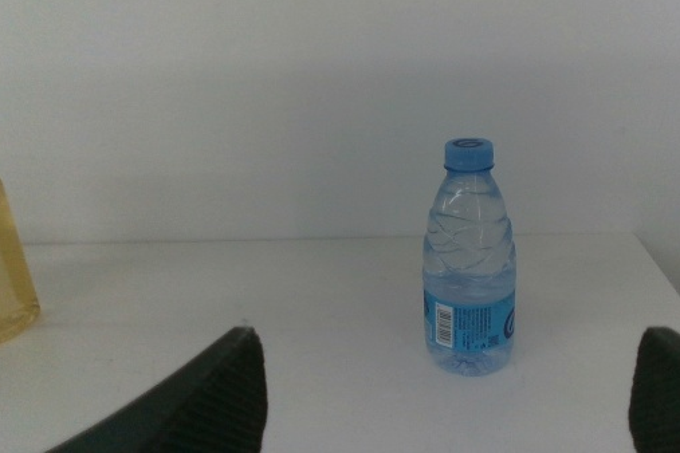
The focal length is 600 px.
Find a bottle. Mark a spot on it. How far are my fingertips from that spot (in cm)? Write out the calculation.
Where the fingertips would meet: at (446, 378), depth ≈ 11.9 cm
Bottle: at (468, 247), depth ≈ 39.2 cm
Ahead = object depth − fingertip depth = 39.2 − 11.9 = 27.3 cm
Right of the fingertips ≈ 3.2 cm
Down from the fingertips ≈ -1.1 cm
Straight-line distance = √(ahead² + right² + down²) = √(27.3² + 3.2² + (-1.1)²) = 27.5 cm
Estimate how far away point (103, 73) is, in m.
0.58
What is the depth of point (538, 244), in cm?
62.0
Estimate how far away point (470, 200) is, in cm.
39.0
